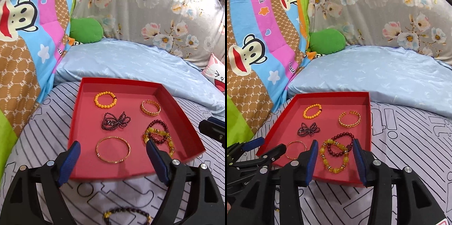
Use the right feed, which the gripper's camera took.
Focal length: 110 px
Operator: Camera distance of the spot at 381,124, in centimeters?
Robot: It's 25.4cm away.
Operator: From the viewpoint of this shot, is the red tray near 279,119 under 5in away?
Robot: No
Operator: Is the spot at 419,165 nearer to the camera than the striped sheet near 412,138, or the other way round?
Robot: the spot at 419,165
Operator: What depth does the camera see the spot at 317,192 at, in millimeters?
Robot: 153mm.
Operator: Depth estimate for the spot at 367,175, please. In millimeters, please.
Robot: Maybe 67mm.
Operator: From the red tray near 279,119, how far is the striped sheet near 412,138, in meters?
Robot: About 0.346m, straight-line.
